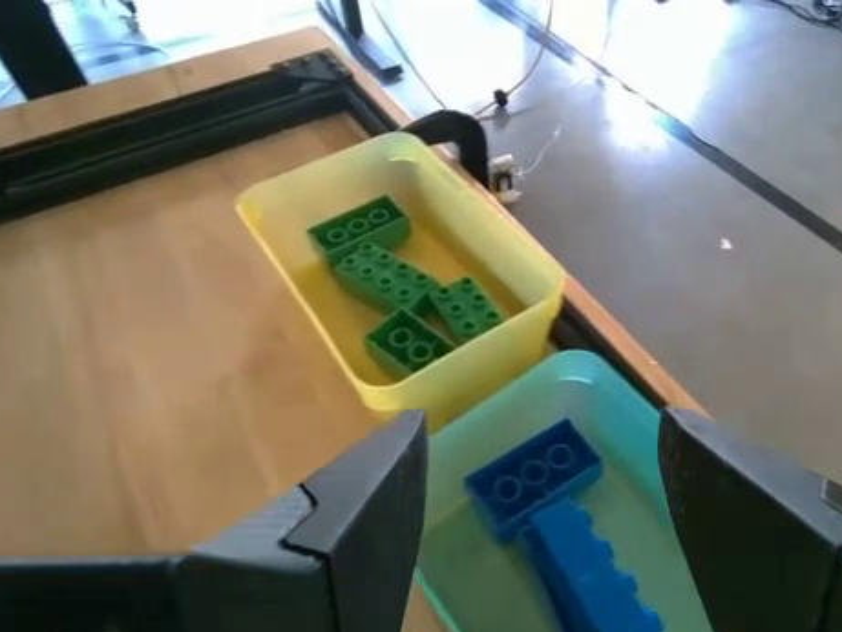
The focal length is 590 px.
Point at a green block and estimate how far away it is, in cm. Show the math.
Location: (375, 225)
Edge pixels: (322, 251), (403, 216)
Size in pixels = sqrt((403 - 322)^2 + (251 - 216)^2) = 88 px
Physical size: about 6.3 cm
Distance = focal length * physical size / size in pixels = 590 * 6.3 / 88 = 42.2 cm
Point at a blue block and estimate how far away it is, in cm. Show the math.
Location: (548, 468)
Edge pixels: (481, 512), (589, 447)
Size in pixels = sqrt((589 - 481)^2 + (512 - 447)^2) = 126 px
Physical size: about 6.4 cm
Distance = focal length * physical size / size in pixels = 590 * 6.4 / 126 = 30.0 cm
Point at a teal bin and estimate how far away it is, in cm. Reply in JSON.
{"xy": [475, 576], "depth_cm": 29.0}
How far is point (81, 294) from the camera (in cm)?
41.2
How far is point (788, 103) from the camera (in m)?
2.176
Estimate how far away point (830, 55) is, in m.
2.412
